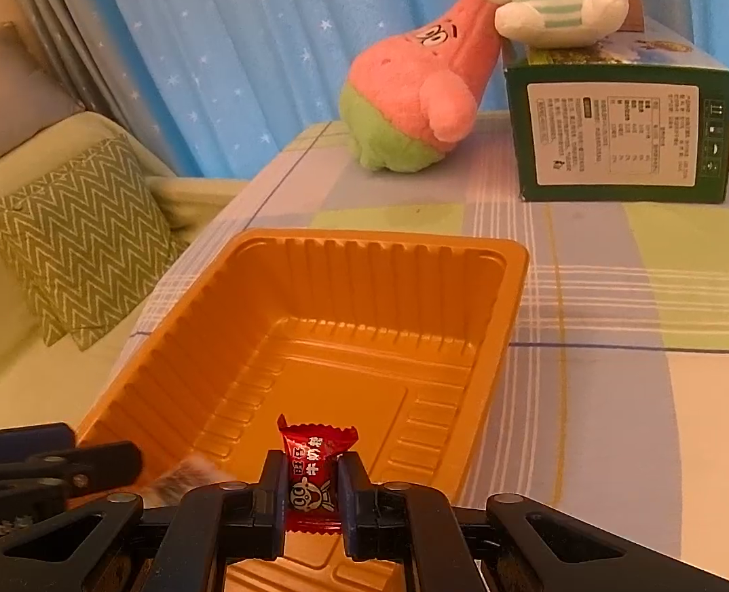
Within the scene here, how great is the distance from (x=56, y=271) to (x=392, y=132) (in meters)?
0.864

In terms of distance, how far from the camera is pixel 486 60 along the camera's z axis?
0.499 metres

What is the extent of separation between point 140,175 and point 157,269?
9.57 inches

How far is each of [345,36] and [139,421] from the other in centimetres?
77.1

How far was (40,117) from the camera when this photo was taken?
3.610 ft

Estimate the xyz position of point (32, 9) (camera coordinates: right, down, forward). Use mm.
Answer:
(-940, -888, 1091)

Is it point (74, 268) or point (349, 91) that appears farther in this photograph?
point (74, 268)

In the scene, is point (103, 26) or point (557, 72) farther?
point (103, 26)

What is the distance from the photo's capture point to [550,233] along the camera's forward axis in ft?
1.332

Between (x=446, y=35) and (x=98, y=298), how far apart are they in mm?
931

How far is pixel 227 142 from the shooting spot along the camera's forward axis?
4.075 feet

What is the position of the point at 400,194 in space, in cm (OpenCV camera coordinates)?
(3.7, -10.2, 50.7)

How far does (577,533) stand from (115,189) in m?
1.214

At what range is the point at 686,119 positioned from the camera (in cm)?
35.2

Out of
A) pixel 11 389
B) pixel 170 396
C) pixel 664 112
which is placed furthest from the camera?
pixel 11 389

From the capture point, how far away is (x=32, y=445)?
0.181 meters

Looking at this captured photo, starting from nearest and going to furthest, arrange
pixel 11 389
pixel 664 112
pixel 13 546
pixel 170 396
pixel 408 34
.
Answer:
1. pixel 13 546
2. pixel 170 396
3. pixel 664 112
4. pixel 408 34
5. pixel 11 389

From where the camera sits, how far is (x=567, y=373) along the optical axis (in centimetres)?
29.8

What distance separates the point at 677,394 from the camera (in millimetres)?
263

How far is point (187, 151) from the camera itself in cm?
132.7

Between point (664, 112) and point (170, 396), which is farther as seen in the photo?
point (664, 112)

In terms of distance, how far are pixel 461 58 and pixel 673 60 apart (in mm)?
224

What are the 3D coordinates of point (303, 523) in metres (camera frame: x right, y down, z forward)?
(-0.016, 0.060, 0.125)
